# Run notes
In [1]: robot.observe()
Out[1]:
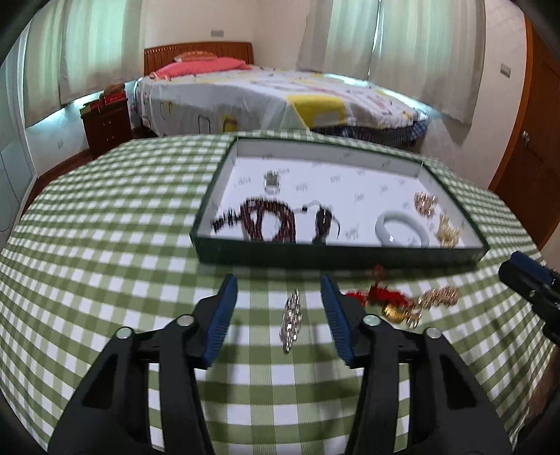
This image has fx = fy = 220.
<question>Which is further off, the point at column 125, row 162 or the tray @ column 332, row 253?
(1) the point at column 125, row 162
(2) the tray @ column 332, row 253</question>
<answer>1</answer>
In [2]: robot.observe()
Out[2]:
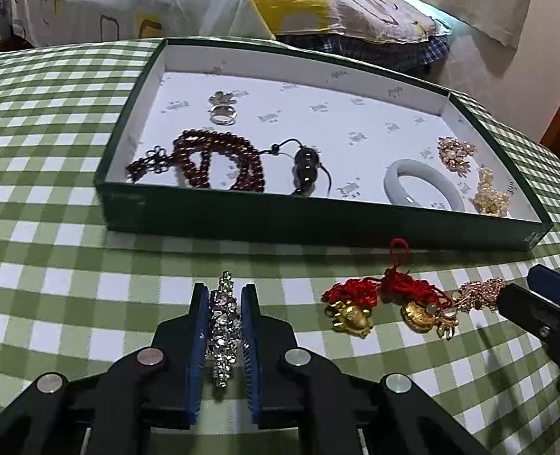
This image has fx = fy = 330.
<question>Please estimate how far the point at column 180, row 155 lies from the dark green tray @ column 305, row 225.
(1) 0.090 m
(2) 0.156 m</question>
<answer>1</answer>
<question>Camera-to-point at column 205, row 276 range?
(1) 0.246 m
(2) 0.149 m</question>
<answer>2</answer>
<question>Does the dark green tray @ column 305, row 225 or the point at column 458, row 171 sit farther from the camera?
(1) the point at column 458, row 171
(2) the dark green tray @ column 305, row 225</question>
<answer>1</answer>
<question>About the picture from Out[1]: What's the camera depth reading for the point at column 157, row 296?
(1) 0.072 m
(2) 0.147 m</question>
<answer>2</answer>
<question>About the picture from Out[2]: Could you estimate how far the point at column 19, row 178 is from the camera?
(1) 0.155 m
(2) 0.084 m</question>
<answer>1</answer>
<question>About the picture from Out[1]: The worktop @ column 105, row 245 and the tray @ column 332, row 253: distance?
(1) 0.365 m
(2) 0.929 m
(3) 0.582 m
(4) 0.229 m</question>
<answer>4</answer>
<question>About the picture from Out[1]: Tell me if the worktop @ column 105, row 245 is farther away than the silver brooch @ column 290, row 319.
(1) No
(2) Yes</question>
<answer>2</answer>
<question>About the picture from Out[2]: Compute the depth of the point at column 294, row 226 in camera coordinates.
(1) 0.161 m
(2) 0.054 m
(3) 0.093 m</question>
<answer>1</answer>
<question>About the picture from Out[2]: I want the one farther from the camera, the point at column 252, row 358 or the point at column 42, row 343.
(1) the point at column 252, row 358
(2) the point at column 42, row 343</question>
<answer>2</answer>
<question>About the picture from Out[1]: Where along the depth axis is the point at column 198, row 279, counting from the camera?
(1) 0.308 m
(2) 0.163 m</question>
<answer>2</answer>
